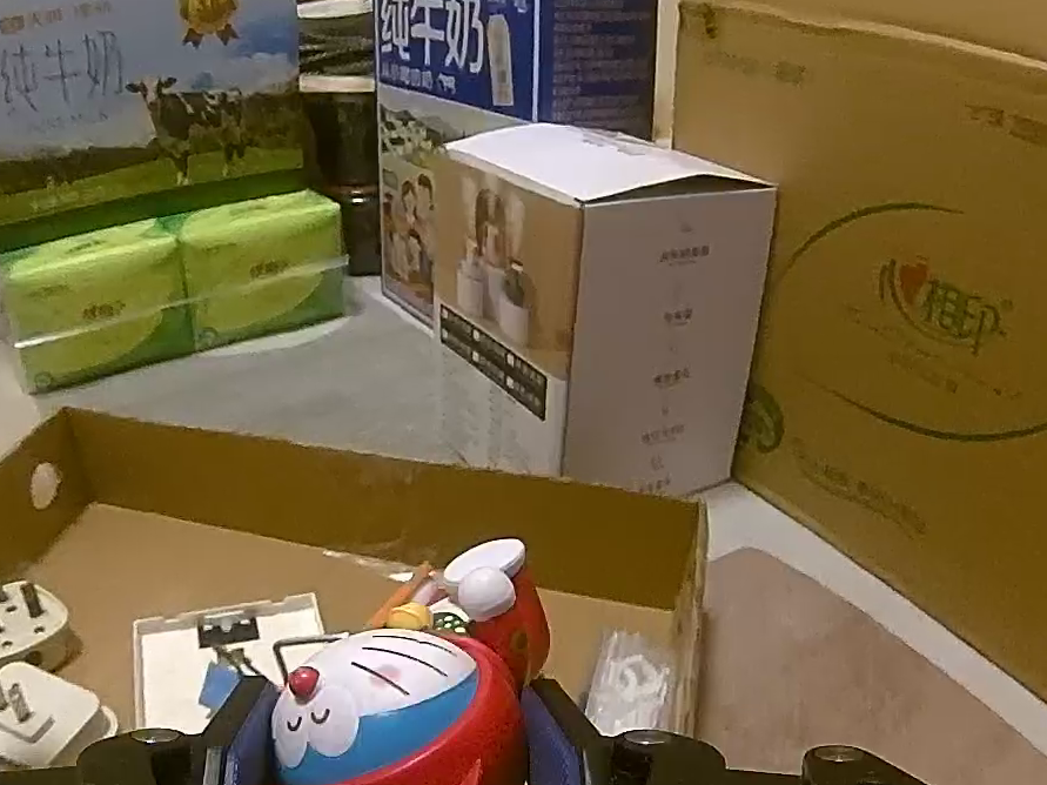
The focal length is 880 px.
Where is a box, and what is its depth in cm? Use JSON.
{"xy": [599, 266], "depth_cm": 37.9}
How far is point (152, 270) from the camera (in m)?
0.605
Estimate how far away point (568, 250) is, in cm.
37.4
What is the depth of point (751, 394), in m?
0.474
